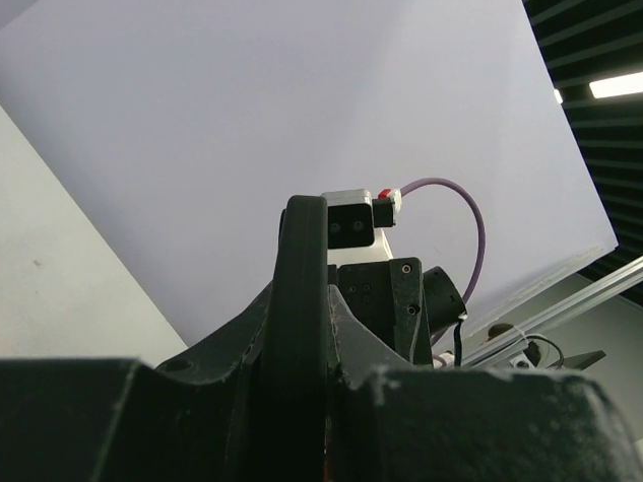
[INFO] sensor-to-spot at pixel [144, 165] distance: 78.2 cm
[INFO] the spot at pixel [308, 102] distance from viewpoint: 79.0 cm
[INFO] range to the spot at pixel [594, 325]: 325.7 cm
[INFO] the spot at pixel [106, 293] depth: 67.3 cm
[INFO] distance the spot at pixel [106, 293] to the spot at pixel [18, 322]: 18.3 cm
